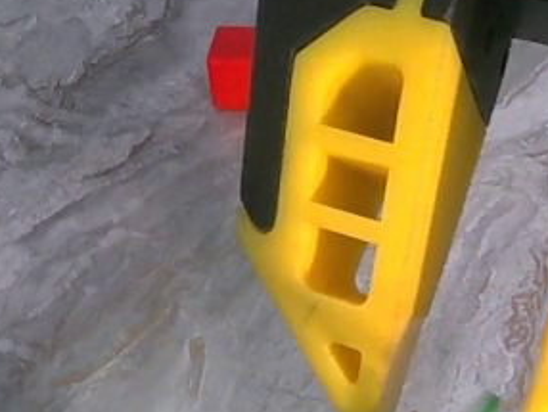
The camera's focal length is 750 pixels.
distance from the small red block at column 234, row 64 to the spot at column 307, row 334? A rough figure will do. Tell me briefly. It's about 26 centimeters.
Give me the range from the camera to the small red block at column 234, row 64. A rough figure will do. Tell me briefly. 36 centimeters or so.
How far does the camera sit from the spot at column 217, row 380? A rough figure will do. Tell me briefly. About 27 centimeters.
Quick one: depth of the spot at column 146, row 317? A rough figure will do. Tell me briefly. It's about 29 centimeters away.
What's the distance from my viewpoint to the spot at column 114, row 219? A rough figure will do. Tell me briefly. Depth: 33 centimeters.
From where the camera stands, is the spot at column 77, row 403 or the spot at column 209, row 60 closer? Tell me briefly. The spot at column 77, row 403, by the look of it.
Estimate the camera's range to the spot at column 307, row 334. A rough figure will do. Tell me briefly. The spot at column 307, row 334 sits about 11 centimeters away.
